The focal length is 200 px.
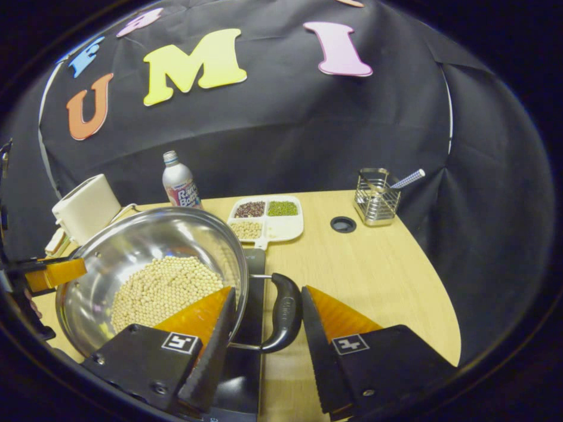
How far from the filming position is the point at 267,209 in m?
0.45

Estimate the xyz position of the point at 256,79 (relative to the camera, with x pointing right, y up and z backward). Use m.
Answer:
(-0.068, 0.469, -0.466)

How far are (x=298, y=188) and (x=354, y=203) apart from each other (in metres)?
0.27

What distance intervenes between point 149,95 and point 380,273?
0.86 meters

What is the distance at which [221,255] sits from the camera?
0.685 ft

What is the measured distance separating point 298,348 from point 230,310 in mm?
143

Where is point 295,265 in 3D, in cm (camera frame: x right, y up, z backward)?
(2.4, -10.2, -30.8)

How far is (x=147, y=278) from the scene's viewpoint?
20.9 centimetres

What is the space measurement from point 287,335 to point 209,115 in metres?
0.65

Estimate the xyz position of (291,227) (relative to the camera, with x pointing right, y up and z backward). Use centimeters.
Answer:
(2.0, -3.6, -38.2)

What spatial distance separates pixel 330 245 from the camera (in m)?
0.34

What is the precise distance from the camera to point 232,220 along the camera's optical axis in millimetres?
416

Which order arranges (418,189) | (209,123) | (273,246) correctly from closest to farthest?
(273,246), (209,123), (418,189)

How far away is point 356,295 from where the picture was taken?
0.794ft

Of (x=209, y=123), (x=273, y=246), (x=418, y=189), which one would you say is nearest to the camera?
(x=273, y=246)

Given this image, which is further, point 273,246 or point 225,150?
point 225,150

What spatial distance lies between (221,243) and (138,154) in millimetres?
631

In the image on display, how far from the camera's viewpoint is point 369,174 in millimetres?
402

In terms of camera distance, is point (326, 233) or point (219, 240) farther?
point (326, 233)

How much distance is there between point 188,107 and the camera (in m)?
0.49

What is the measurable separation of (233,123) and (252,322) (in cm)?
59.4

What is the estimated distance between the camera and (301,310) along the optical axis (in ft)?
0.39

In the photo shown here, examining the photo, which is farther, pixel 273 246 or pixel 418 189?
pixel 418 189
